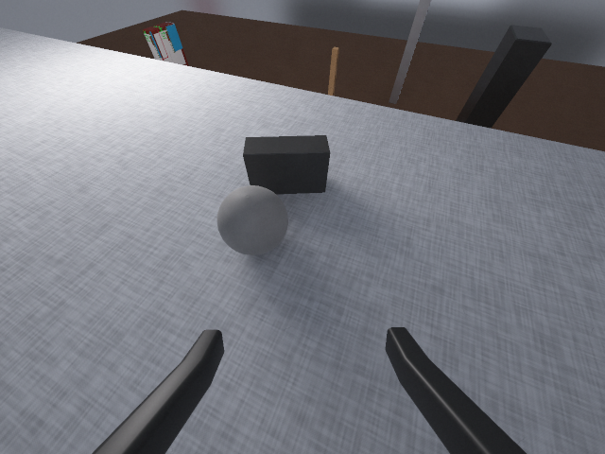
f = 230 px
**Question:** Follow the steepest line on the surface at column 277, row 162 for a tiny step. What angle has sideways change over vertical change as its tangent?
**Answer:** Approximately 0 degrees.

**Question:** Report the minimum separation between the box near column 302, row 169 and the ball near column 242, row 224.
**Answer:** Approximately 3.4 cm.

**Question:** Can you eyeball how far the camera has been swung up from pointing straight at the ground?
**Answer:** Approximately 36 degrees.

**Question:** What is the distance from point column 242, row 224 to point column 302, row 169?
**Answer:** Approximately 11.0 cm.

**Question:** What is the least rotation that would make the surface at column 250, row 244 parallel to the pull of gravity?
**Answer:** Approximately 12 degrees.

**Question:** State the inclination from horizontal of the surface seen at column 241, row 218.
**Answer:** Approximately 35 degrees.

